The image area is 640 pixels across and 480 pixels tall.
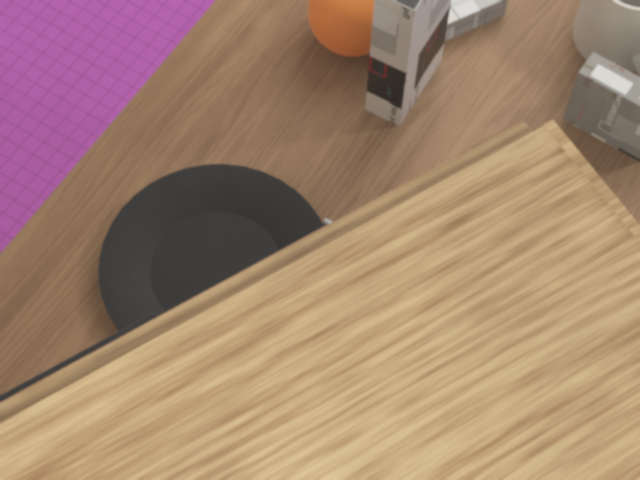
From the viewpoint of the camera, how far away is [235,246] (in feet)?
3.701

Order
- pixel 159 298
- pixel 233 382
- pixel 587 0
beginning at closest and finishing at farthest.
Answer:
pixel 233 382
pixel 159 298
pixel 587 0

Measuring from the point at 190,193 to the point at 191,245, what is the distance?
48 mm

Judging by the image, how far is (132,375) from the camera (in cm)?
55.7

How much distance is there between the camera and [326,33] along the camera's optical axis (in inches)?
46.45

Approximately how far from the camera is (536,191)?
60.1 cm

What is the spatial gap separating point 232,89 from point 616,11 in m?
0.352

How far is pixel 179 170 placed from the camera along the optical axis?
3.773 ft

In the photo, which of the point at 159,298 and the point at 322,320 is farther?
the point at 159,298

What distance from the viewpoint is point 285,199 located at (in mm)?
1140

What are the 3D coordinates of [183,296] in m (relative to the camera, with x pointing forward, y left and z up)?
(1.106, 0.115, -0.048)

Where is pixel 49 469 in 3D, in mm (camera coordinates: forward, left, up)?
(537, 111, -94)

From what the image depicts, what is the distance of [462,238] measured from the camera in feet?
1.934

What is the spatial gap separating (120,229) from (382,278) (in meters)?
0.580

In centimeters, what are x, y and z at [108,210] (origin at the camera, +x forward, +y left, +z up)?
(114.7, 18.5, 2.6)

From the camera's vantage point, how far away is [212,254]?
3.688 feet

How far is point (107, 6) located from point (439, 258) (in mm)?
1566

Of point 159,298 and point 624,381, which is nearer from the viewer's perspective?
point 624,381

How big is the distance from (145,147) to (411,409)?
0.673 metres

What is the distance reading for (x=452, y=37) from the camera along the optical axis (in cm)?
123.6

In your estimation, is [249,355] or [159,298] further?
[159,298]

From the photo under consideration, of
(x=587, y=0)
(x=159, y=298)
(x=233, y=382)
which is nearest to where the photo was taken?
(x=233, y=382)

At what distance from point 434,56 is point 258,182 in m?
0.200
